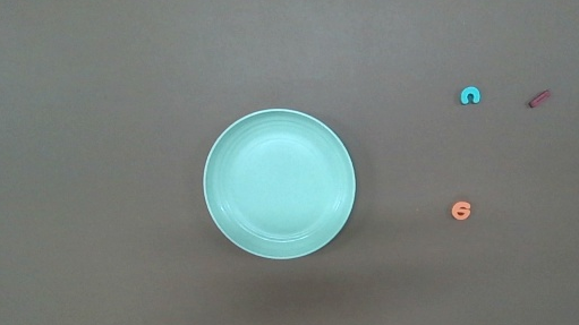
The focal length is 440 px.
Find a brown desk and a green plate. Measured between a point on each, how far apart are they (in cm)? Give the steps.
Brown desk: pixel (100, 66), depth ≈ 56.0 cm
Green plate: pixel (281, 185), depth ≈ 58.9 cm
Gap across the image ≈ 27.6 cm
Depth gap = 58.9 − 56.0 = 2.9 cm
Distance = √(gap across the image² + depth gap²) = √(27.6² + 2.9²) = 27.8 cm
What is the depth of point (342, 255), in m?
0.617
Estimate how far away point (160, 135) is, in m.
0.579
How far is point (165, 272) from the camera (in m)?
0.619
